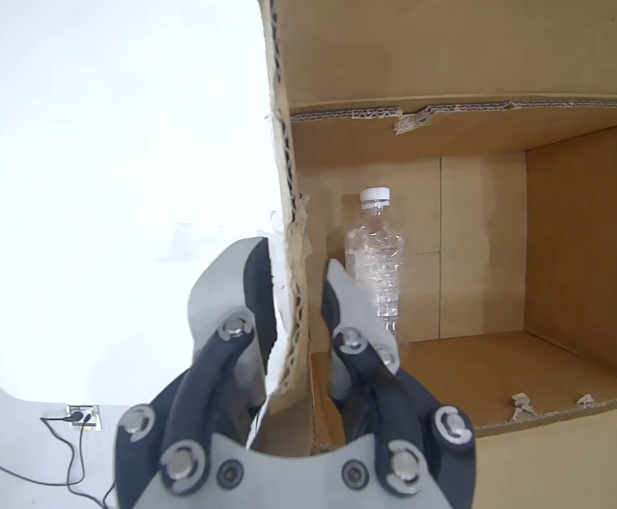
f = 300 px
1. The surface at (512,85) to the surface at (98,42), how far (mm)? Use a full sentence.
Measured in 3D, the distance from the surface at (512,85) to the surface at (98,42) is 394 mm.
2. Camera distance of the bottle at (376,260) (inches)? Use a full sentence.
The distance between the lens and the bottle at (376,260) is 12.3 in.
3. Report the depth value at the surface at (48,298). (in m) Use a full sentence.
Measured from the camera, the surface at (48,298) is 0.325 m away.
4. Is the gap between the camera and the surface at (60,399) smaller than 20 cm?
No
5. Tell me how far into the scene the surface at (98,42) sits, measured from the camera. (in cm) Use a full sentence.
The distance between the lens and the surface at (98,42) is 30.1 cm.
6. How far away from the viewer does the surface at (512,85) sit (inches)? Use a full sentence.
The surface at (512,85) lies at roughly 7.1 in from the camera.
